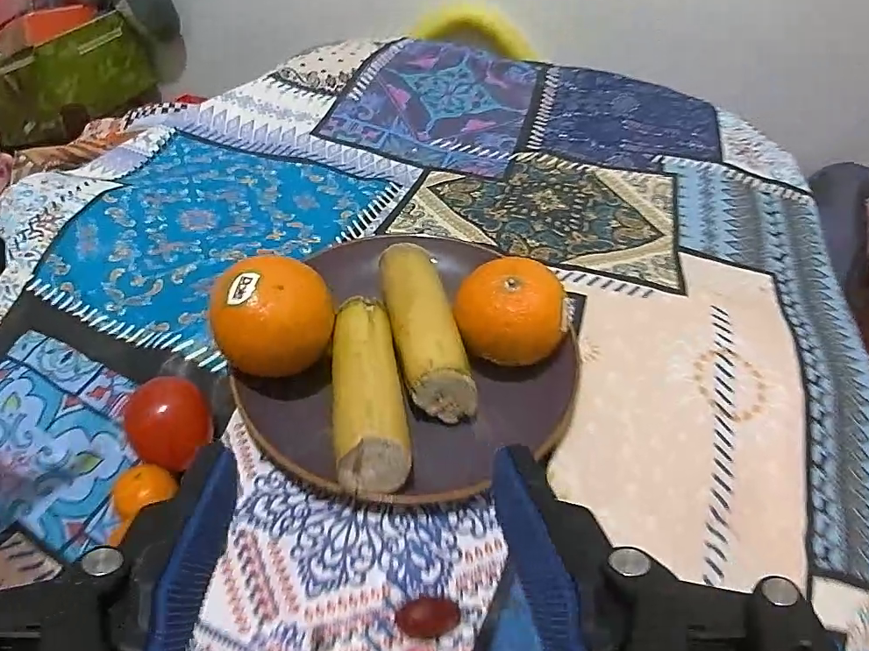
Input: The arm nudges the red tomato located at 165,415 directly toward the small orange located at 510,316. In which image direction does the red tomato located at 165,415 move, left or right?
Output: right
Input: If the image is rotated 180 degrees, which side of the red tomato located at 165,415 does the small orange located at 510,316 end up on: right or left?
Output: left
